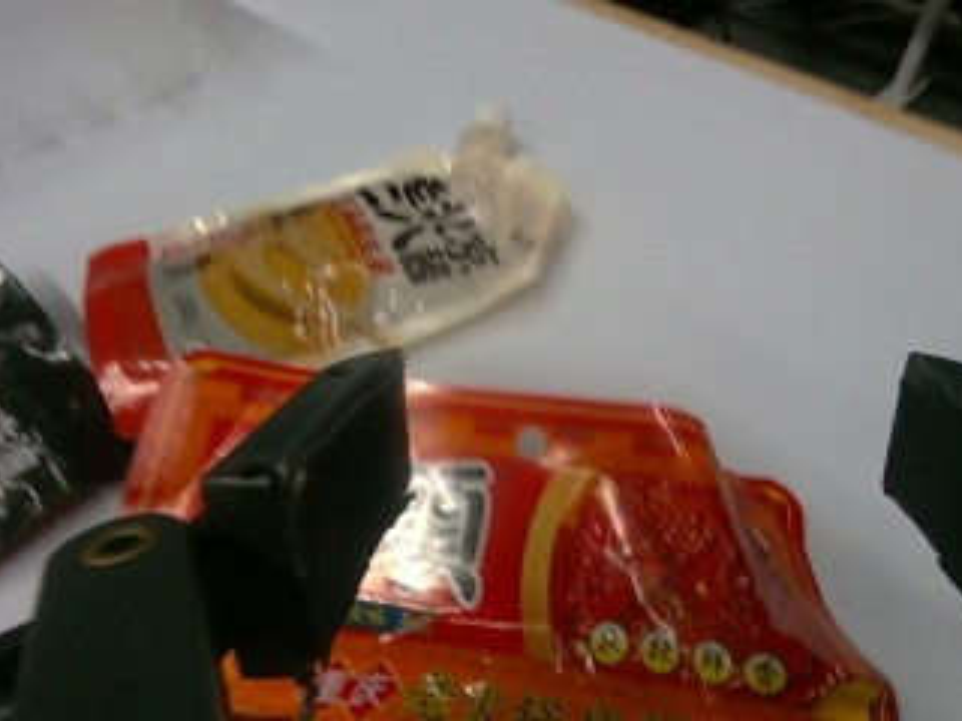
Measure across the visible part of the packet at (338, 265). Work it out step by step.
Actual size ≈ 15.8 cm
Endpoints: (94, 355), (557, 186)
Apparent size = √((557 − 94)² + (355 − 186)²) = 493 px
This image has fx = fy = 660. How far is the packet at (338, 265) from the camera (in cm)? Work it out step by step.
Depth = focal length × actual size ÷ apparent size = 660 × 15.8 ÷ 493 = 21.2 cm
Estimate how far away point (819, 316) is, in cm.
22.8
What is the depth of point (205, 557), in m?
0.065
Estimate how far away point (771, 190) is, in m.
0.273
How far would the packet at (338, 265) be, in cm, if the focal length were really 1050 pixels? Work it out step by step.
Depth = focal length × actual size ÷ apparent size = 1050 × 15.8 ÷ 493 = 33.7 cm
